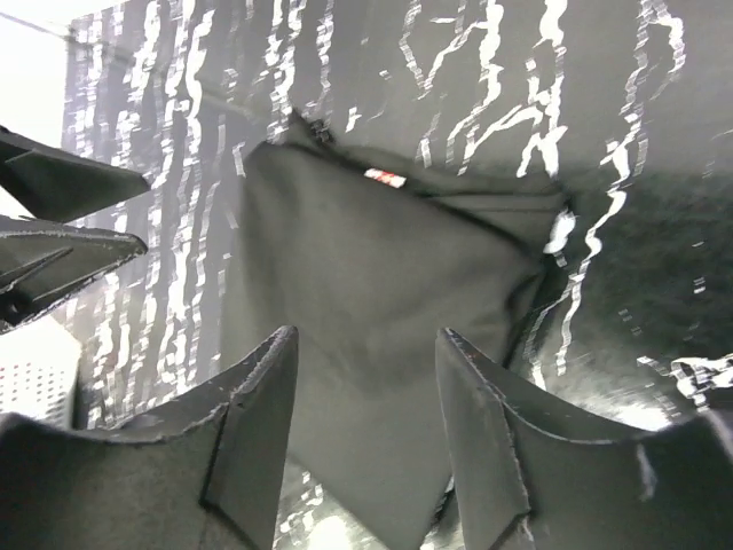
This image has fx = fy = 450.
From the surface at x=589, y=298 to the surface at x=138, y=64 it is 538 mm.
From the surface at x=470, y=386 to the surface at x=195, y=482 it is 60 mm.
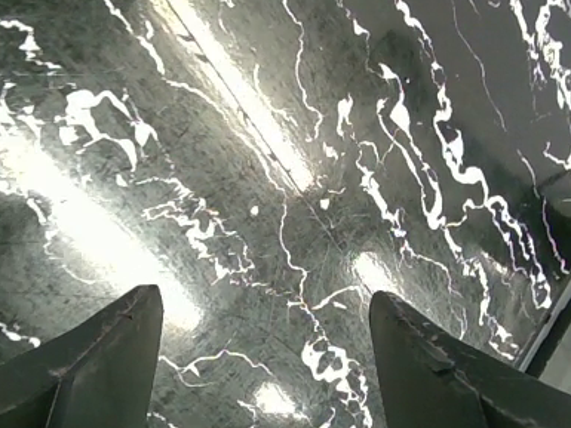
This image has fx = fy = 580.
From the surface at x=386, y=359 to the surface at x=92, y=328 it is 67 mm.
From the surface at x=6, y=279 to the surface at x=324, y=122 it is 184 mm.
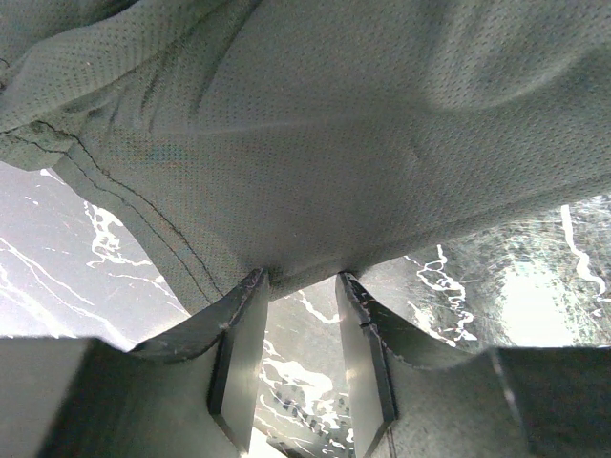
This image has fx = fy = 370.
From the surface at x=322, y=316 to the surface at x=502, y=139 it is 104 mm.
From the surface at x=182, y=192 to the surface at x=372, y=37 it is 84 mm.
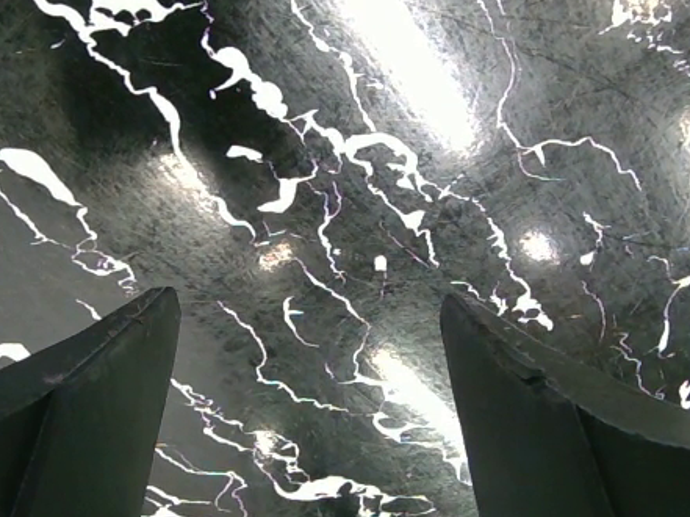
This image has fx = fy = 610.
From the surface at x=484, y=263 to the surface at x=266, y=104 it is 109 mm.
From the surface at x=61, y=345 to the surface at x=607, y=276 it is 228 mm.
